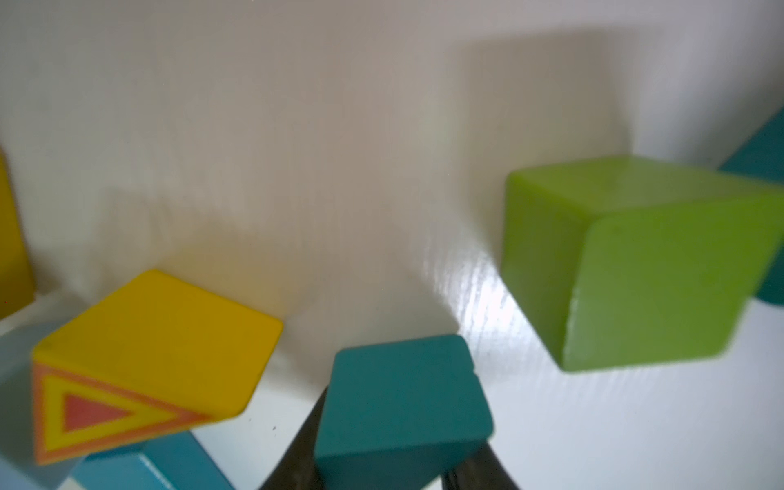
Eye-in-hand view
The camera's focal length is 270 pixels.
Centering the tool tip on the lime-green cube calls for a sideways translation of 38 millimetres to the right.
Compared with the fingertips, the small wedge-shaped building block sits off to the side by 3 millimetres to the right.
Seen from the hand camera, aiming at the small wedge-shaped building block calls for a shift up.
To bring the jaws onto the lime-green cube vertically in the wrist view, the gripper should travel 66 millimetres up.
